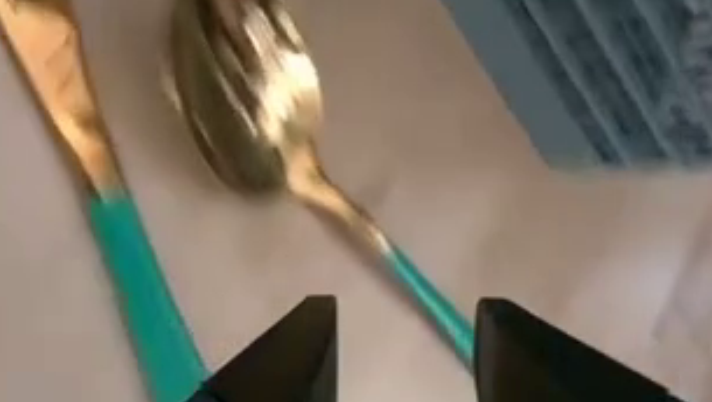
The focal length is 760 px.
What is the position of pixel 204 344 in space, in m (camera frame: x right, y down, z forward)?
(-0.036, 0.034, 0.177)

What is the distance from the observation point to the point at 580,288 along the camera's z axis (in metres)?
0.271

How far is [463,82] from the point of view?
0.235 m

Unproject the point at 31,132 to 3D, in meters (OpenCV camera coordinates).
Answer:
(-0.067, -0.014, 0.152)

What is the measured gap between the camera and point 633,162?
0.236 metres

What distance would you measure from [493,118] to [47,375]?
153mm

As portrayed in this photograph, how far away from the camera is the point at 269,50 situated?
17.2cm

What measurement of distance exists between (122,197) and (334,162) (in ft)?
0.202

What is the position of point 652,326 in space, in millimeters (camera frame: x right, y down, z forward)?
(115, 49, 302)

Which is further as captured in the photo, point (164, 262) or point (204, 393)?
point (164, 262)

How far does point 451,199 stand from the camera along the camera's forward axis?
9.08 inches

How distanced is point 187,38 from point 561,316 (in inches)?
6.44

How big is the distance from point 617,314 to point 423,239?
10.5 cm

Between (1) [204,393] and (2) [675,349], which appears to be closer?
(1) [204,393]

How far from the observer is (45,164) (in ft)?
0.505

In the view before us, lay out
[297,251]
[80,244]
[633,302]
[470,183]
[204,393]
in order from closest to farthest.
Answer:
[204,393] < [80,244] < [297,251] < [470,183] < [633,302]

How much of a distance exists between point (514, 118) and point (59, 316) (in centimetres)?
15.7

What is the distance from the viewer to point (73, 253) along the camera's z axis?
15.7cm

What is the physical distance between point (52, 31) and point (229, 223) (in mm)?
59

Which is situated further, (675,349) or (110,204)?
(675,349)

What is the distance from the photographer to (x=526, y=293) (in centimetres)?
25.2

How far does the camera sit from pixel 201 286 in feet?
0.580

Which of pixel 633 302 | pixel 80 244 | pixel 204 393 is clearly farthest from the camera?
pixel 633 302
